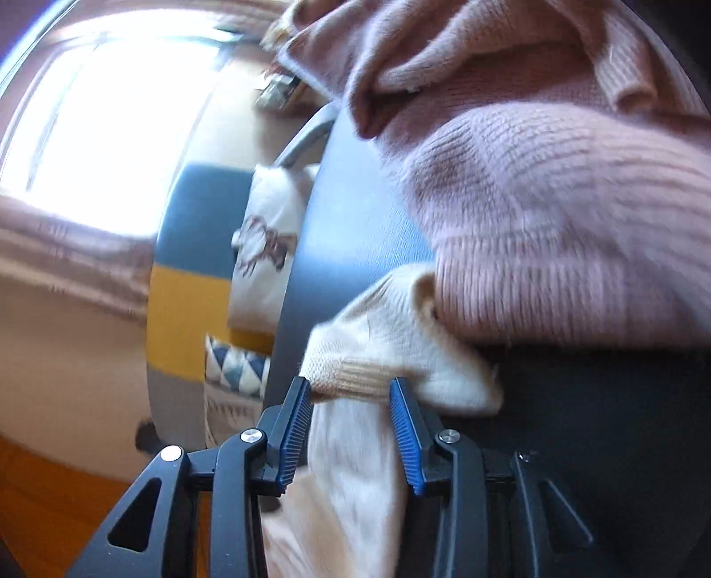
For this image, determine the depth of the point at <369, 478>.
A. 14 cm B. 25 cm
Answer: A.
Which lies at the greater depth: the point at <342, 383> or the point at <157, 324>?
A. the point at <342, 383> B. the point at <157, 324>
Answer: B.
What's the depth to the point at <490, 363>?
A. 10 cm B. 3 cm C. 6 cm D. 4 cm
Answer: A.
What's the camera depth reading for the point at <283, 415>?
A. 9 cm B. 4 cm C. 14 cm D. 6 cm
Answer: A.
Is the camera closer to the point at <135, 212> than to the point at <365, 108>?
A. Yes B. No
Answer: B.
